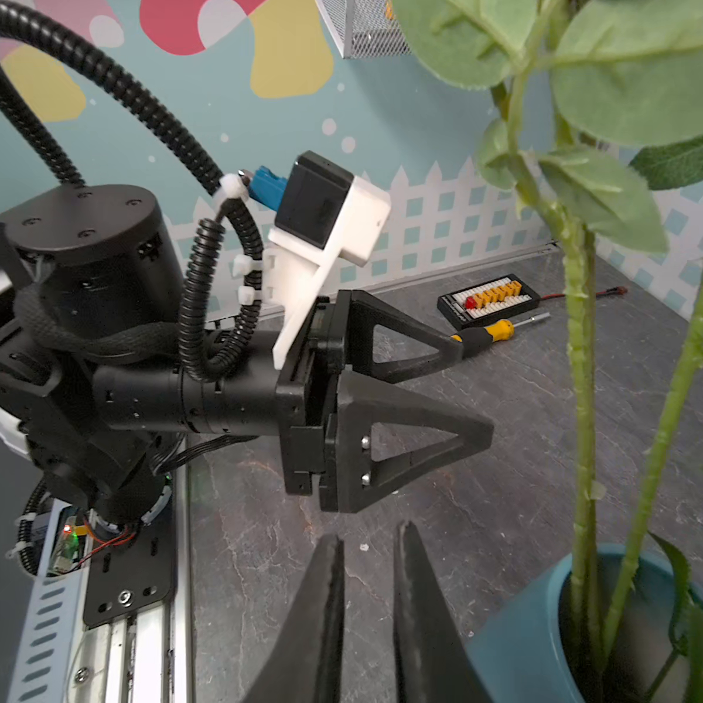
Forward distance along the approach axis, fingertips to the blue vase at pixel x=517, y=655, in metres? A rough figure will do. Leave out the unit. 0.03
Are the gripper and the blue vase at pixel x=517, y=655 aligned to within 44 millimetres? Nope
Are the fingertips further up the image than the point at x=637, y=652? Yep
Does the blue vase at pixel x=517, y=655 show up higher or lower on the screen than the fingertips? Lower
